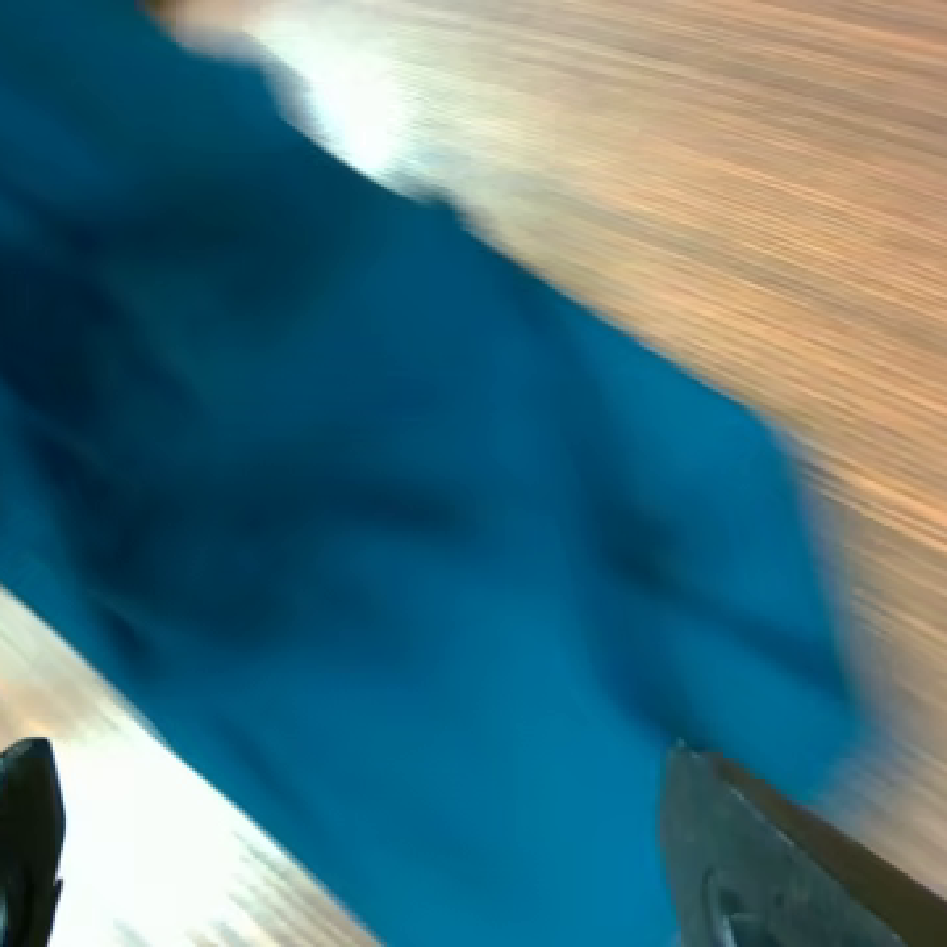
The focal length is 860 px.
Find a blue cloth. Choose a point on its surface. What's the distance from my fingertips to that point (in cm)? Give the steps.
Where the fingertips would meet: at (377, 784), depth ≈ 9.5 cm
Blue cloth: at (314, 477), depth ≈ 31.9 cm
Forward = object depth − fingertip depth = 31.9 − 9.5 = 22.4 cm
Right of the fingertips ≈ -2.4 cm
Down from the fingertips ≈ -3.2 cm
Total distance = √(forward² + right² + down²) = √(22.4² + (-2.4)² + (-3.2)²) = 22.8 cm
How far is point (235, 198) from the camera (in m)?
0.334
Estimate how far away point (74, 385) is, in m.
0.350
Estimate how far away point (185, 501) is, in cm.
34.1
